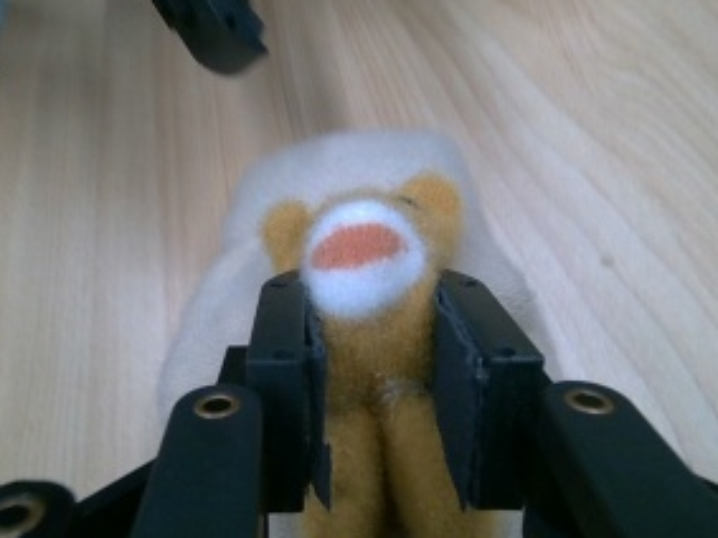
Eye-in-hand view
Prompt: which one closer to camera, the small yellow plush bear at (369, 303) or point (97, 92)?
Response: The small yellow plush bear at (369, 303)

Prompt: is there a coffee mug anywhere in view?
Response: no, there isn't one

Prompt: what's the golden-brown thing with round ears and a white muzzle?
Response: a plush bear

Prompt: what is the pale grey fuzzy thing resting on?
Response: it's resting on a light wood-grain surface.

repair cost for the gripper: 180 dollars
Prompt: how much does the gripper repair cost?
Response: the gripper repair costs 180 dollars.

